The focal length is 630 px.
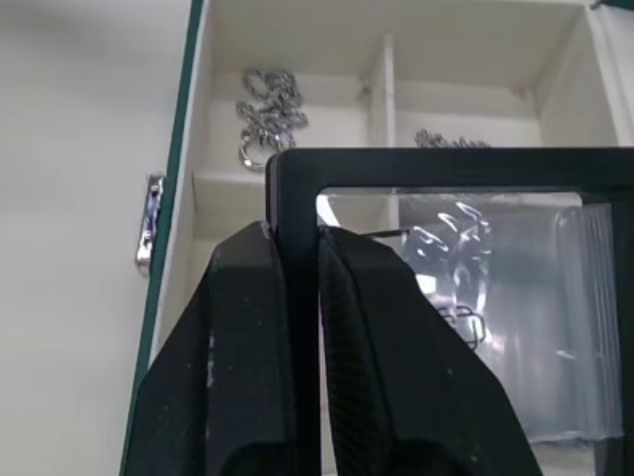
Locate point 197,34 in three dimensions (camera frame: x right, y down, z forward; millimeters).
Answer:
(-48, -81, 241)

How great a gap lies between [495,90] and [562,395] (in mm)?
216

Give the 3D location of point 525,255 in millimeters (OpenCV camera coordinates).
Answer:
(35, 3, 111)

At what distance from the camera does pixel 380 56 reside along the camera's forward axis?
0.28m

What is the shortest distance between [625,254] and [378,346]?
0.06 m

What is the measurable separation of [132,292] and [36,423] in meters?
0.06

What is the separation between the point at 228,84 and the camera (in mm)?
294

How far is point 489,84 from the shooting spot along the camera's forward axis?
0.30m

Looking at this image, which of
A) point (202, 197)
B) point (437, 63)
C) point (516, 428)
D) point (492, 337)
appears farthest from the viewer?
point (437, 63)

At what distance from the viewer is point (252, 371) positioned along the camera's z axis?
64 mm

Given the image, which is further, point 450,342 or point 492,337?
point 492,337

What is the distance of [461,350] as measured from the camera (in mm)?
71

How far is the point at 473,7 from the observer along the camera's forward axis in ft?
0.86

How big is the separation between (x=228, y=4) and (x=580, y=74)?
0.486ft

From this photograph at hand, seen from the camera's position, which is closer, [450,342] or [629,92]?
[450,342]

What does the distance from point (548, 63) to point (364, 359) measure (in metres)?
0.26

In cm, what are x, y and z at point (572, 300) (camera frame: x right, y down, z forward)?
(4.3, 1.0, 11.1)

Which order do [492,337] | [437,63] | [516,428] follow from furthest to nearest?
[437,63]
[492,337]
[516,428]

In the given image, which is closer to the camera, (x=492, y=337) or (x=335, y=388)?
(x=335, y=388)

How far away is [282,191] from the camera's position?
0.10 metres

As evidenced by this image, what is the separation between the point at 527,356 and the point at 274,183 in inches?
2.04

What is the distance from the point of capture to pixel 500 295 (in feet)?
0.36

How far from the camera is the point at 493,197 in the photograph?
11.1 cm
